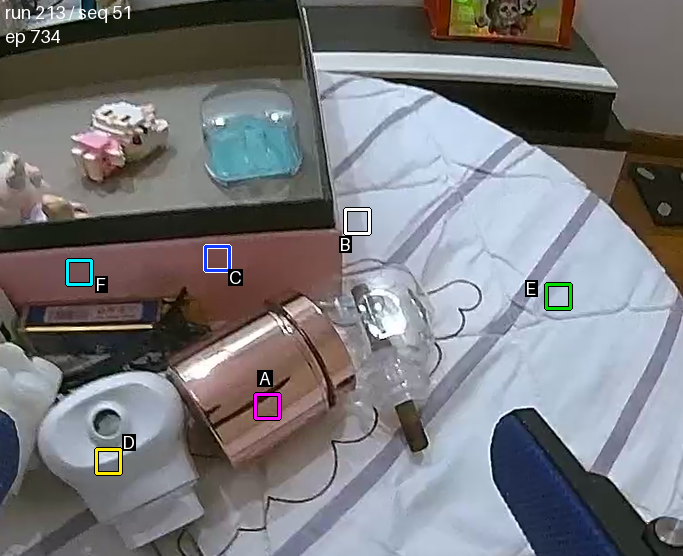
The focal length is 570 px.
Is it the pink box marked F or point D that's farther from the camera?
pink box marked F

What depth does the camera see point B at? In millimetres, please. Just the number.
277

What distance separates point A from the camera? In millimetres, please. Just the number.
175

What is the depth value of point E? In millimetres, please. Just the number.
241

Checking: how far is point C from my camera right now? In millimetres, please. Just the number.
212

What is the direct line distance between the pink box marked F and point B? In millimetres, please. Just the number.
133

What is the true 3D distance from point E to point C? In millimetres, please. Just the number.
148

